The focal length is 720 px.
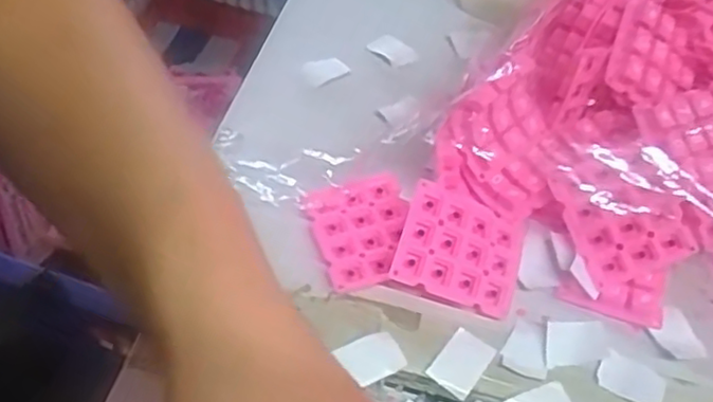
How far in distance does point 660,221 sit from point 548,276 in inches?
2.28

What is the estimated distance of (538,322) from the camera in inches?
13.38

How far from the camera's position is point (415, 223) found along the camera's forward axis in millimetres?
340

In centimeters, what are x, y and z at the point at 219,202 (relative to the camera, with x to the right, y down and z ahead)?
(-4.5, 0.1, 23.4)

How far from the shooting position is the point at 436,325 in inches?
13.19

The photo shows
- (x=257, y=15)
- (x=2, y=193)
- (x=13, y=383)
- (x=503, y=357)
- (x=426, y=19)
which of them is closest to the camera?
(x=503, y=357)

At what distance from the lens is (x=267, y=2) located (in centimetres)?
135.2

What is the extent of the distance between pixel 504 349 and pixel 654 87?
0.15 meters

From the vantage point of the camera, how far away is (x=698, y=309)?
354 millimetres

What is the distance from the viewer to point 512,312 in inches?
13.59

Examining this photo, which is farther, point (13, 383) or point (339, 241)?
point (13, 383)

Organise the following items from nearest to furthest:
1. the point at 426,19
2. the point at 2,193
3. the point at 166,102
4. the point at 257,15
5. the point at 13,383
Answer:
the point at 166,102
the point at 13,383
the point at 426,19
the point at 2,193
the point at 257,15

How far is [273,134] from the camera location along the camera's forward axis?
411 mm

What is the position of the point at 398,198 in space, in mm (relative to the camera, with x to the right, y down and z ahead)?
(21, -1, 369)

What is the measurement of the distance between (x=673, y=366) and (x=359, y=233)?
15.9 centimetres

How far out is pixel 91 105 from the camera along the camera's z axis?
27.3cm

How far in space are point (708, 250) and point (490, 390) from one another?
13.3cm

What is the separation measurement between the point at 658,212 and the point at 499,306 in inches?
3.47

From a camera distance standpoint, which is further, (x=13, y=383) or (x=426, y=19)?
(x=426, y=19)

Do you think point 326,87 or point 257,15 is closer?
point 326,87

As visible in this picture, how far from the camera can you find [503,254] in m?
0.34

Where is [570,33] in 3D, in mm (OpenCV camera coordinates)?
(111, -87, 371)

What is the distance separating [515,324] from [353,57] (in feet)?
0.64
